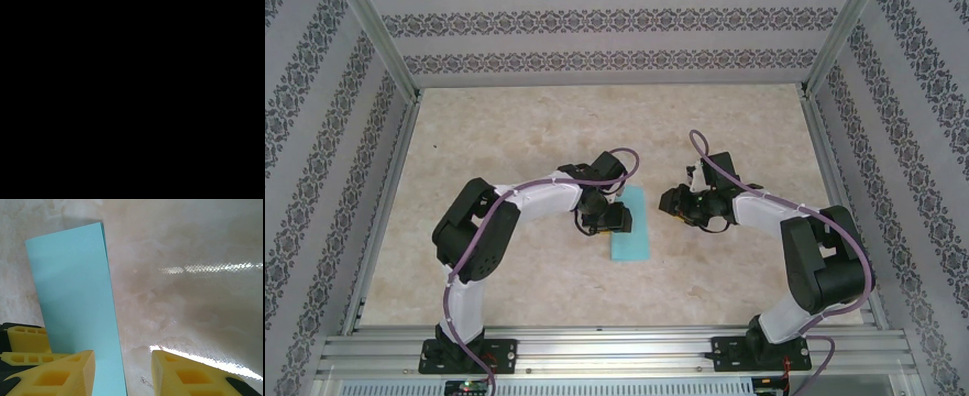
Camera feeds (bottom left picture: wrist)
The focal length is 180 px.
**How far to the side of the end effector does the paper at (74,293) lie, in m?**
Left by 0.043 meters.

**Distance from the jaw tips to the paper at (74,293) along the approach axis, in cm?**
Roughly 7.3 centimeters.

